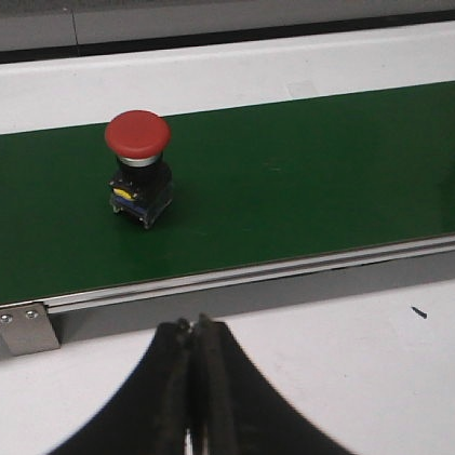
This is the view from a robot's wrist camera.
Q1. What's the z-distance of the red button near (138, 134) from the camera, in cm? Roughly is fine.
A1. Approximately 32 cm.

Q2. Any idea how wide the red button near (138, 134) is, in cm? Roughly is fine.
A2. I'd say 4 cm.

